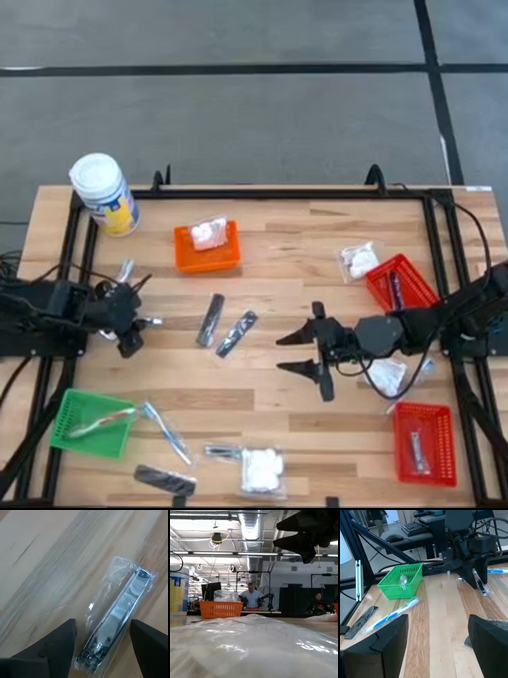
z offset the point at 119,577 from the point at 161,660 = 47 mm
distance camera to the point at 69,605 = 110 mm
camera-to-point at 103,514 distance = 119 mm
the point at 132,558 depth (from camera) = 115 mm
